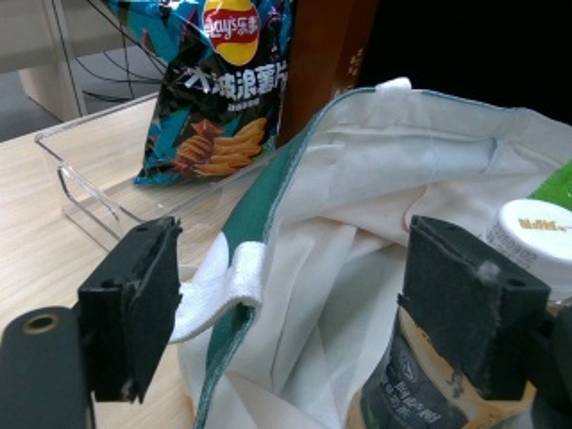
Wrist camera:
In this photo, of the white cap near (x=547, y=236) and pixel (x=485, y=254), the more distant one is the white cap near (x=547, y=236).
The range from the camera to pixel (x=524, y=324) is 0.07 m.
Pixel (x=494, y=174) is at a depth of 0.31 m.
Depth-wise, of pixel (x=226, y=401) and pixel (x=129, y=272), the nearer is pixel (x=129, y=272).
